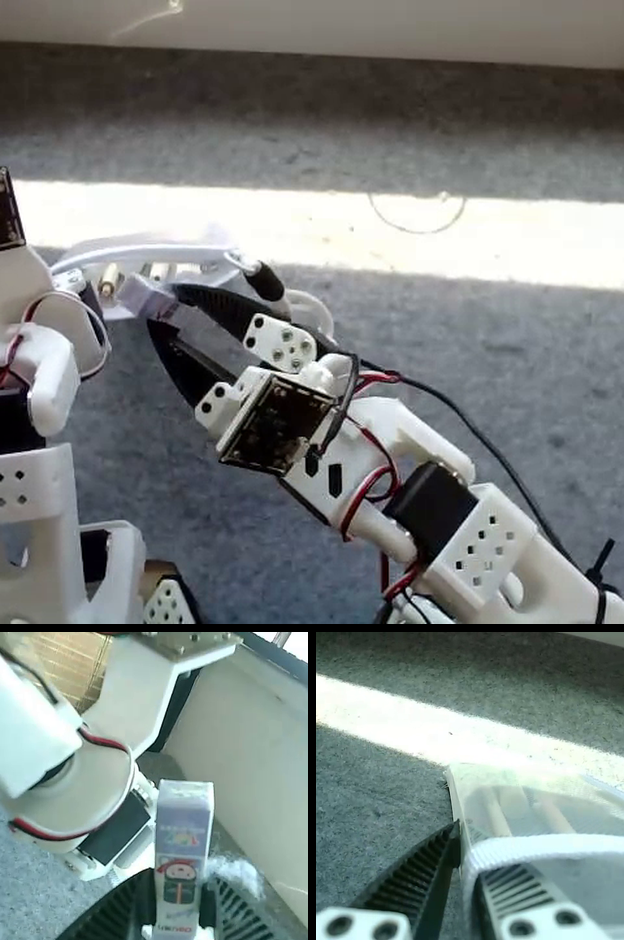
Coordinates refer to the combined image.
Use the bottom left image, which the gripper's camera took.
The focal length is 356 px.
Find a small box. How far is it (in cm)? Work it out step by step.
Pixel: (182, 860)
Endpoints: (155, 863), (205, 867)
Size in the image = sqrt((205 - 155)**2 + (867 - 863)**2) = 50 px
Physical size ~ 1.6 cm
Distance from the camera = focal length * physical size / size in the image = 356 * 1.6 / 50 = 11.4 cm
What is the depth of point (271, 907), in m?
0.52
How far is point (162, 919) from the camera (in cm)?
12.5
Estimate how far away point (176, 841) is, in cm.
10.9
